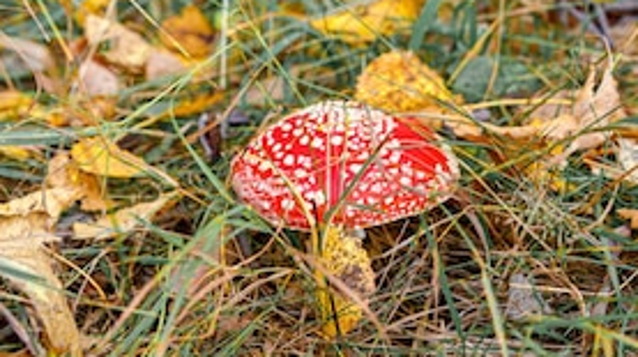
> Any idea how far point (90, 162) is from the fly agaric mushroom at (342, 187)?
approx. 13.1cm
> Is the fly agaric mushroom at (342, 187) more in the foreground than point (482, 58)? (yes/no)
yes
> i need the depth for point (521, 162)
approx. 65.9cm
> How much distance lies between point (482, 58) and point (521, 162), point to point?
approx. 11.3cm
> Estimate how far from the lens point (627, 236) is.
approx. 64.4cm
> What depth would a depth sensor at the camera report for point (90, 162)?
approx. 66.2cm
